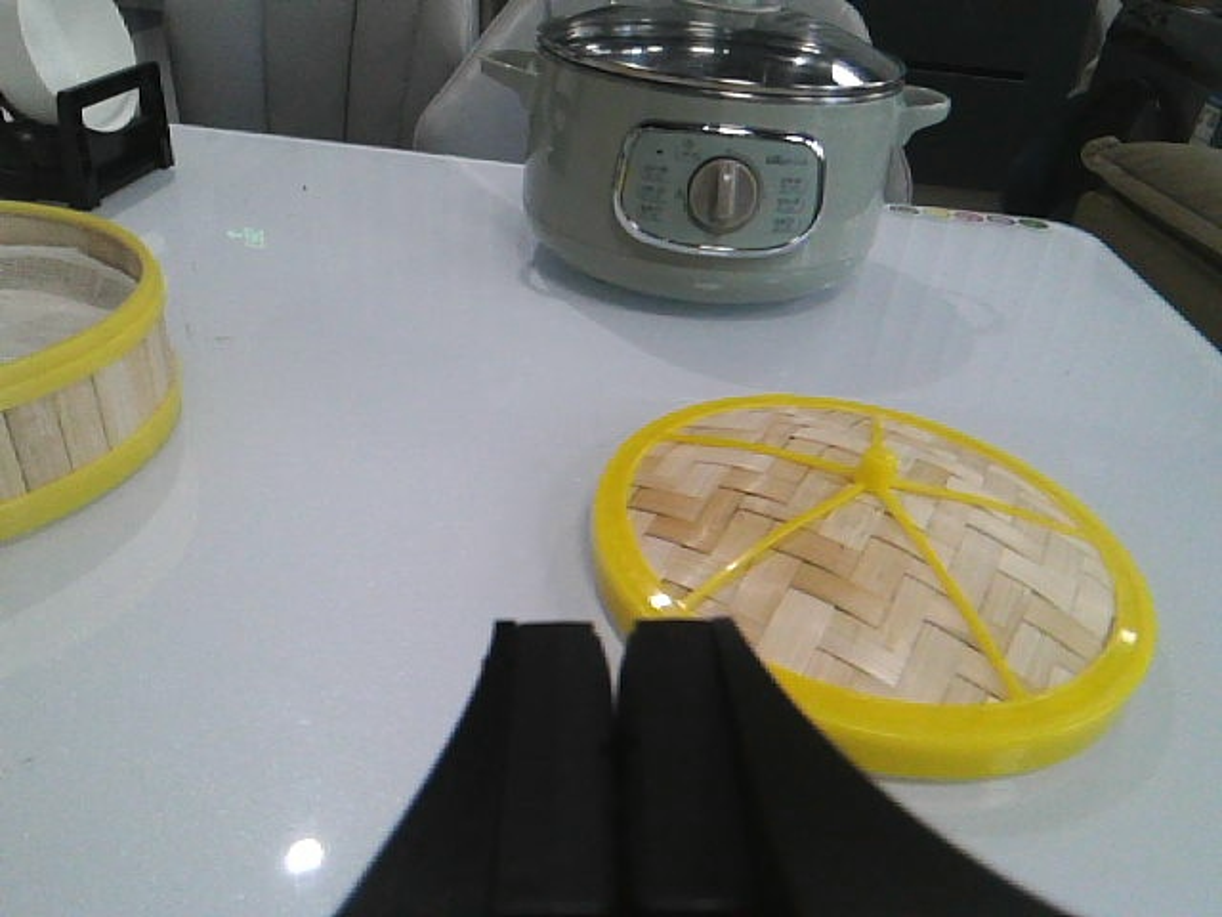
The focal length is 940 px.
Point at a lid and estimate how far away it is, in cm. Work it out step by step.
Location: (877, 574)
Edge pixels: (632, 437), (1116, 713)
Span in pixels = sqrt((1116 - 632)^2 + (713 - 437)^2) = 557 px
Real span ≈ 21.4 cm
Depth = focal length * real span / span in pixels = 940 * 21.4 / 557 = 36.1 cm
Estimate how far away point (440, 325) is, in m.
0.556
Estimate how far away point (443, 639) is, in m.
0.340
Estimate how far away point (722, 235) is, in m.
0.549
